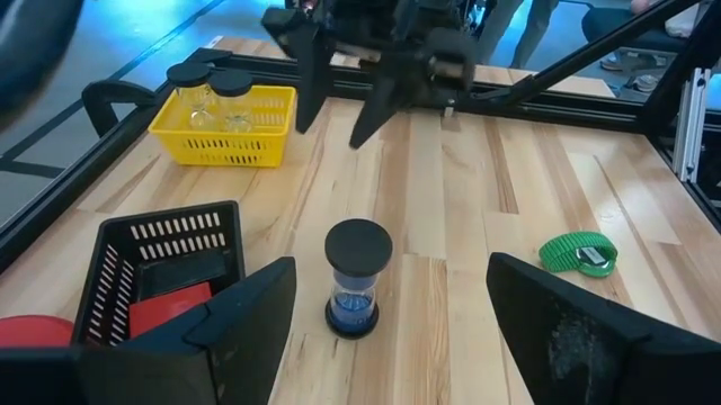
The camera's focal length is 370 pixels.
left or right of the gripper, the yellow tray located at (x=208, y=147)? left
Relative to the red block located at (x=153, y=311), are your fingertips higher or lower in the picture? higher
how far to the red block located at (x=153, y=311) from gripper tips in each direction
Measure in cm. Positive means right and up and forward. [-17.8, -12.3, 14.6]
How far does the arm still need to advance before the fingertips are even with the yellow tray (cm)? 32.4
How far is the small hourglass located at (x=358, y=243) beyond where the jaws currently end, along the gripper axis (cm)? 12.9
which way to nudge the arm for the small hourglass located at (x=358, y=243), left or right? left
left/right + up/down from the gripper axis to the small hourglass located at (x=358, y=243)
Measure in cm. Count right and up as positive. [-1.3, -5.4]
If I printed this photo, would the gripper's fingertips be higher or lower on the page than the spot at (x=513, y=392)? higher
